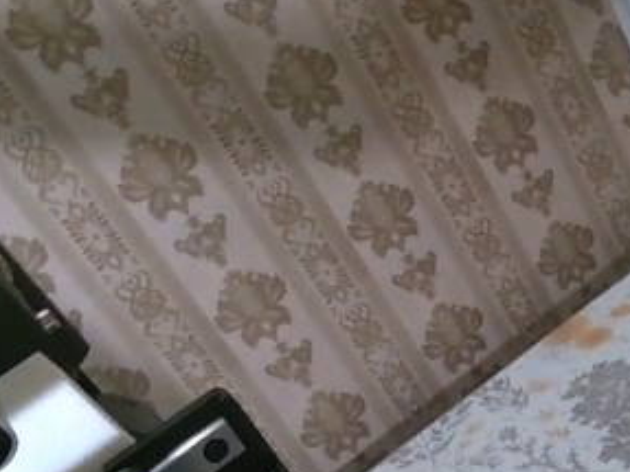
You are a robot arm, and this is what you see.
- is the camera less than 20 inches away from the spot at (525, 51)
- No
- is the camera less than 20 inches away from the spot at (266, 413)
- No
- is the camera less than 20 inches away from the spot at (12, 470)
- Yes
